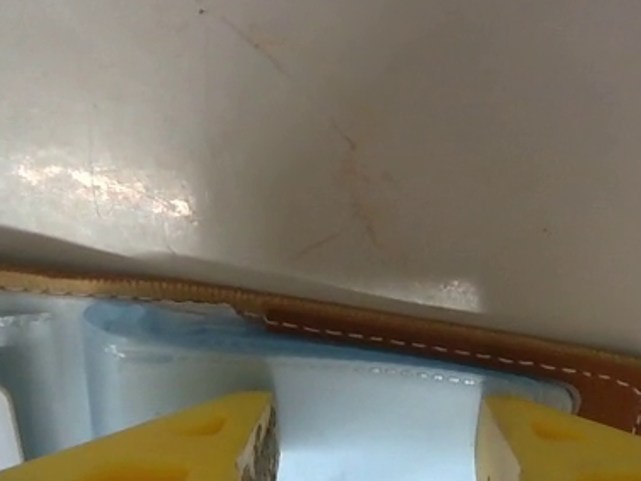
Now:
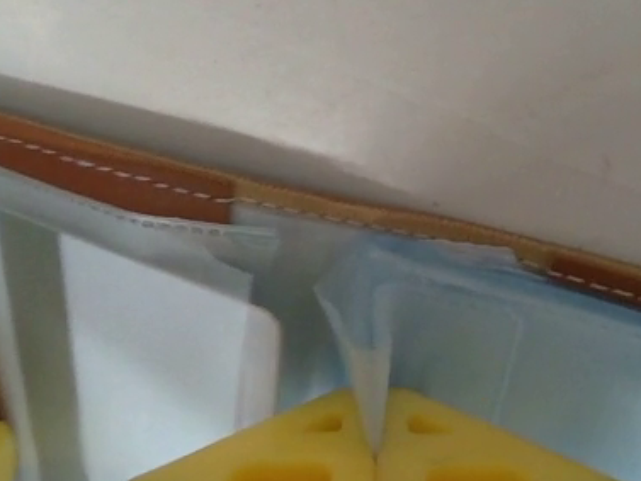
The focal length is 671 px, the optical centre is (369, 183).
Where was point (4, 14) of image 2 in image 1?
out of view
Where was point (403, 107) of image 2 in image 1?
out of view
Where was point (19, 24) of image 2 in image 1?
out of view
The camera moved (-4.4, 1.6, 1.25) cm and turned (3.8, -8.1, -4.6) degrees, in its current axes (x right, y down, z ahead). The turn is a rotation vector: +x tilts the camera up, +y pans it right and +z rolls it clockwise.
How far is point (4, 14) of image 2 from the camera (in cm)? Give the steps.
Match in image 1: out of view, so can't triangulate
Estimated depth ≈ 9.5 cm
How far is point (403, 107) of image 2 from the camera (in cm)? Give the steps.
Match in image 1: out of view, so can't triangulate
Estimated depth ≈ 8.5 cm
